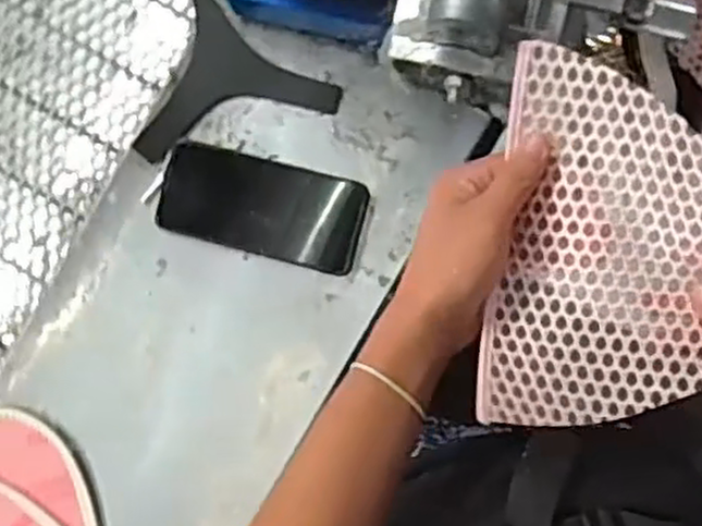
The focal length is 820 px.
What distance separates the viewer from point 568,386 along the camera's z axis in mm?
450

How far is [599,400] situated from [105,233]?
0.428 m

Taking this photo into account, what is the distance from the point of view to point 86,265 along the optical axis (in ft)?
2.254

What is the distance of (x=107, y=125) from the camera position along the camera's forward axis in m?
0.733

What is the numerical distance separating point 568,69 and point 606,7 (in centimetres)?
6.2

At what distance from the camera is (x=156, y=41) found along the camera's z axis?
734 mm

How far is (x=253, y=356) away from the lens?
2.241 feet

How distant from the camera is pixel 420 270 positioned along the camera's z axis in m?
0.443

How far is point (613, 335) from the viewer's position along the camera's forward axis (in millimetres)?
457

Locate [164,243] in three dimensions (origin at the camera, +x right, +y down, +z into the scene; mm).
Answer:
(-154, -15, 689)

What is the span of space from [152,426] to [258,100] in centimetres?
28.5

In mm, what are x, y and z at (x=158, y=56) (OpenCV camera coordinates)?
(-168, -179, 734)

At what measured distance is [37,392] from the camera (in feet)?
2.236

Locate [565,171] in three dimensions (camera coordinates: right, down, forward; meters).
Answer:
(0.120, -0.050, 0.460)

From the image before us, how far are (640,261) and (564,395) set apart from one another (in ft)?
0.281

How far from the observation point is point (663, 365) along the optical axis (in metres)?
0.450

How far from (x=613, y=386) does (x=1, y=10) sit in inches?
24.34
